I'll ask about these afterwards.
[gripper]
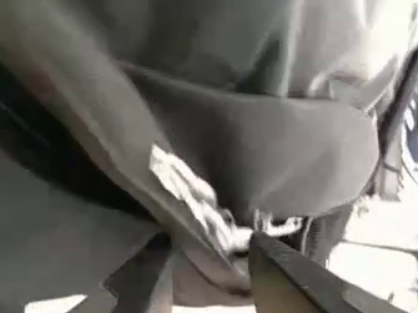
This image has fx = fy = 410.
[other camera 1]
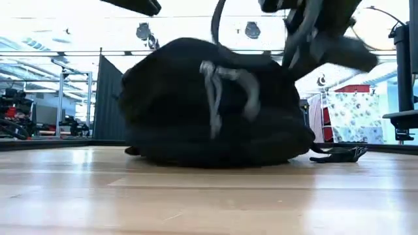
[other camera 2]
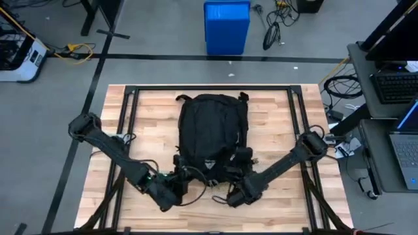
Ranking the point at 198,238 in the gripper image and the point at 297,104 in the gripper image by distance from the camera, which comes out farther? the point at 297,104 in the gripper image
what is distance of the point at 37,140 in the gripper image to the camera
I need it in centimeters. around 12.3cm
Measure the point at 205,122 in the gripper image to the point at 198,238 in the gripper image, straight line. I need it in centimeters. around 4.2cm
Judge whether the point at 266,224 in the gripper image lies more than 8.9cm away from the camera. yes
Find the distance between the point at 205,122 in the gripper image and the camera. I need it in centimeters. around 13.0cm
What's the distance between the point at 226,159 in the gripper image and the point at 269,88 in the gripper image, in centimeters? around 2.7cm
